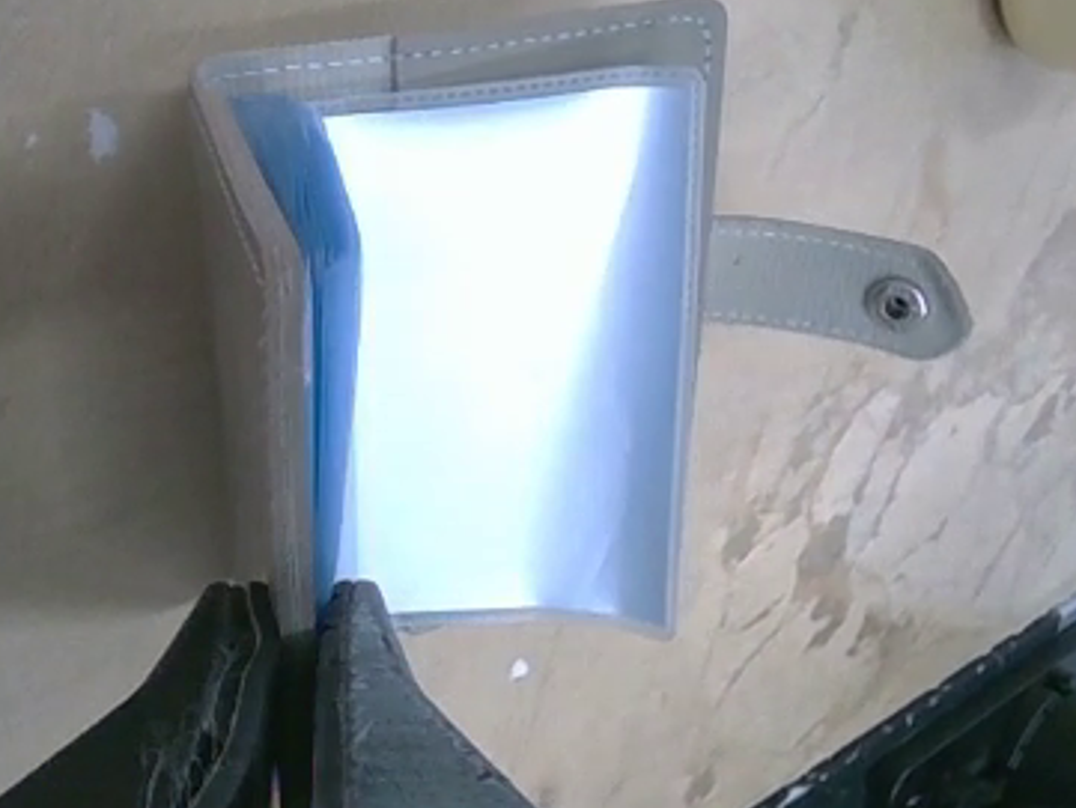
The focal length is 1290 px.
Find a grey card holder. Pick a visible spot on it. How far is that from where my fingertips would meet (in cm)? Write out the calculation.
Where the fingertips would meet: at (304, 611), depth ≈ 14.8 cm
Grey card holder: at (478, 263), depth ≈ 19.3 cm
Ahead = object depth - fingertip depth = 19.3 - 14.8 = 4.5 cm
Right of the fingertips ≈ 2.4 cm
Down from the fingertips ≈ -4.5 cm
Total distance = √(ahead² + right² + down²) = √(4.5² + 2.4² + (-4.5)²) = 6.8 cm
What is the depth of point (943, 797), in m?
0.452
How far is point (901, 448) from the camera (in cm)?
37.9
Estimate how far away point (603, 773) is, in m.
0.333
